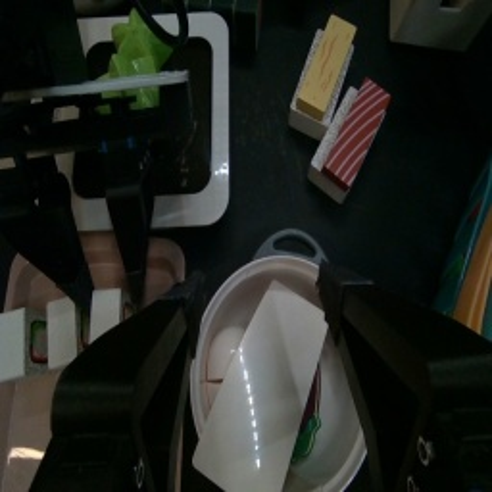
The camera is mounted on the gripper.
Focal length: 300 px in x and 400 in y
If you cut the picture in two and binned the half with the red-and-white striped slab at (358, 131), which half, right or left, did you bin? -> right
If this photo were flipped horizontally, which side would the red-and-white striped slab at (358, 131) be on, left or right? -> left
